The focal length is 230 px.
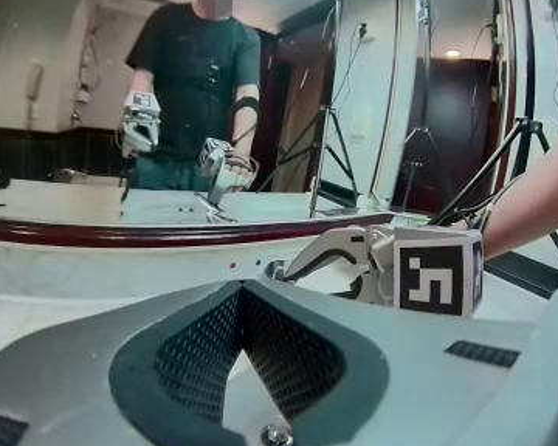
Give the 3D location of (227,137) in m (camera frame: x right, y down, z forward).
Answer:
(-0.210, -0.350, 0.894)

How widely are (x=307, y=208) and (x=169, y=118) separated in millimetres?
678

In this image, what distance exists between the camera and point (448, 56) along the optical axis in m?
0.69

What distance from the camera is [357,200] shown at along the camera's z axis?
1022 mm

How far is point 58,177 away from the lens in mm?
1226

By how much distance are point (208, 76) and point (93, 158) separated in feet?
5.58

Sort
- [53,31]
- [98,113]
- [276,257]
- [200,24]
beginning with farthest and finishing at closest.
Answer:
1. [98,113]
2. [53,31]
3. [200,24]
4. [276,257]

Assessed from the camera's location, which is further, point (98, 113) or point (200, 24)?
point (98, 113)

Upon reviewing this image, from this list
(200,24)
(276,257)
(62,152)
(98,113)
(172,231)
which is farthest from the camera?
(98,113)

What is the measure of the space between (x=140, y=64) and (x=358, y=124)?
3.139 ft

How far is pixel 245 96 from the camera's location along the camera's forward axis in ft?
2.56

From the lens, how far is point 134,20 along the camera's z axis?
1.27m

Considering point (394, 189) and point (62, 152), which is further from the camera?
point (62, 152)

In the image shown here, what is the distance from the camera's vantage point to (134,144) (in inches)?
19.49

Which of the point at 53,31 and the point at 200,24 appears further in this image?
the point at 53,31

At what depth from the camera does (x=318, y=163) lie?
2.439ft

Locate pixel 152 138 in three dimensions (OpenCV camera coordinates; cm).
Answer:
(-32.6, -20.9, 51.9)

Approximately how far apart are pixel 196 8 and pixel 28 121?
1365 mm

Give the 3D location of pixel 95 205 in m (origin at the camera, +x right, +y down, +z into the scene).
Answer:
(-0.558, -0.028, 0.591)

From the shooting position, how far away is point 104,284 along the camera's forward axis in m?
0.30

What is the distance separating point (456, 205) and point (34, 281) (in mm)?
740

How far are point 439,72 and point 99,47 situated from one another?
2.36 meters

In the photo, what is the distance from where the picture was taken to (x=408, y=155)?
877mm
